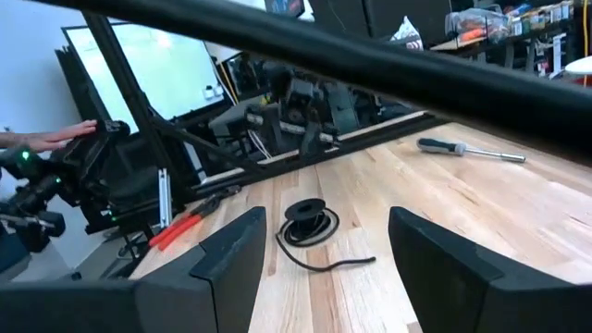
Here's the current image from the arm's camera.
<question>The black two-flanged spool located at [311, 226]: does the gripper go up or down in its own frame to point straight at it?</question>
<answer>down</answer>
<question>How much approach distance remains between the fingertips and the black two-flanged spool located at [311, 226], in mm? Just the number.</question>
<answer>298</answer>
